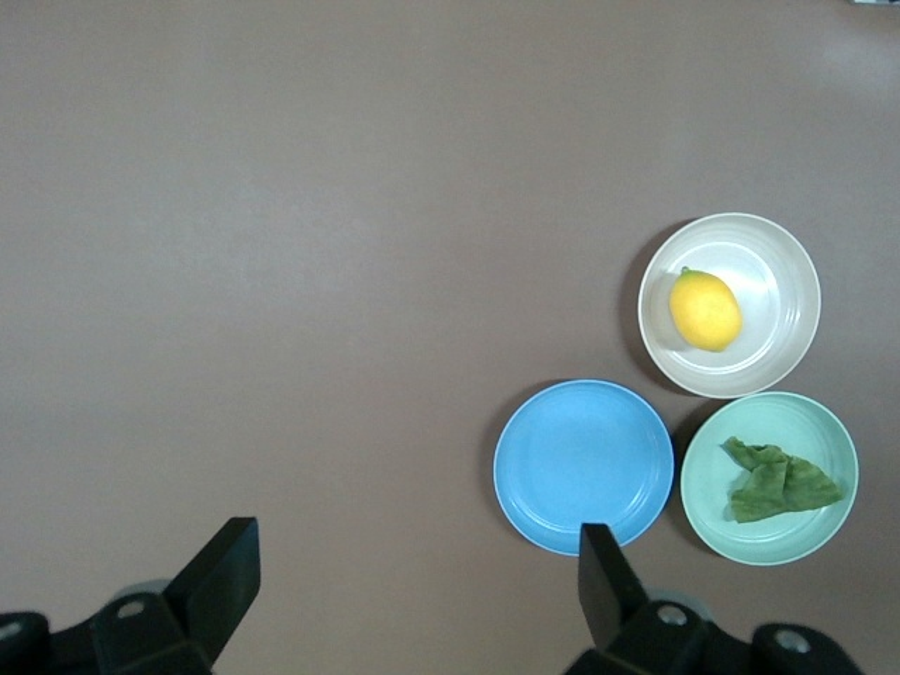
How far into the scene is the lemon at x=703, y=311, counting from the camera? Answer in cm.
54.6 cm.
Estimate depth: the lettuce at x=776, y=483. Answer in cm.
58.9 cm.
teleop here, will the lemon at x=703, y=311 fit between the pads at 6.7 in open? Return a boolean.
True
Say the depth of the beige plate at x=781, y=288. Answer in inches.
23.0 in.
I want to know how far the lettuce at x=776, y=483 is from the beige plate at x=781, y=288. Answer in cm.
21.1 cm.
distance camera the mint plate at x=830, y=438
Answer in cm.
59.2 cm.
